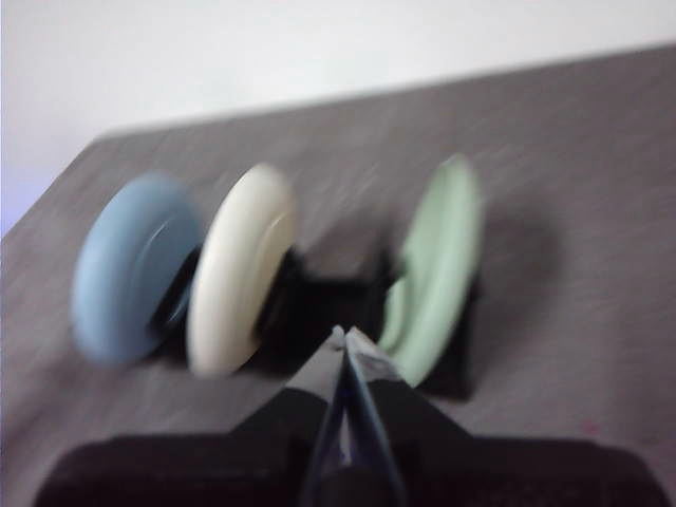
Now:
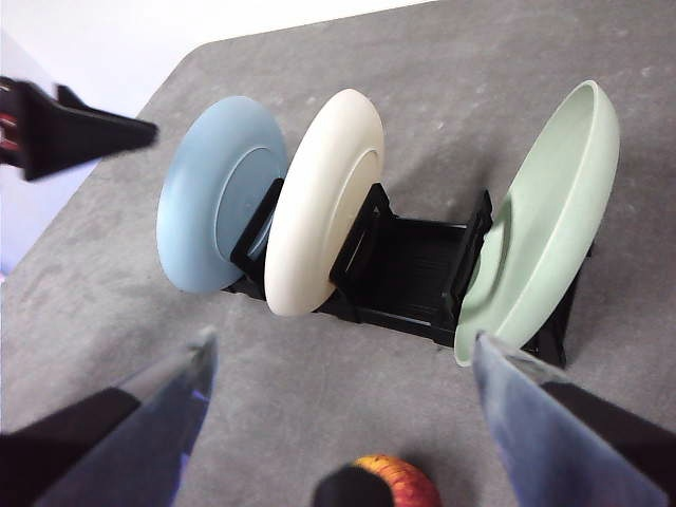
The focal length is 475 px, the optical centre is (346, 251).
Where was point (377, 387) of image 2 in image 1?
hidden
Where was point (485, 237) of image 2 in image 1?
[390, 290]
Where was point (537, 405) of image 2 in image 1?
on the gripper
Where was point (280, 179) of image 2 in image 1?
[196, 249]
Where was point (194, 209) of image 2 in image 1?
[115, 278]
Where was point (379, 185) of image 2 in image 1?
[294, 248]
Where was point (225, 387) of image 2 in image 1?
hidden
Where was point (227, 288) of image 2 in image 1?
[146, 359]
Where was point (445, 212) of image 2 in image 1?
[352, 272]
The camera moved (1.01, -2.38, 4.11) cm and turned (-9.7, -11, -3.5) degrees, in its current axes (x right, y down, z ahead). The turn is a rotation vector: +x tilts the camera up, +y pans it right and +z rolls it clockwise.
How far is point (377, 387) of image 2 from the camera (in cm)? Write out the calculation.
In image 1: hidden, so can't triangulate
Depth ~ 40.6 cm
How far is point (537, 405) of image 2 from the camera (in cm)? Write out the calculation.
In image 1: it moves with the camera, so can't triangulate
Depth ~ 9.8 cm
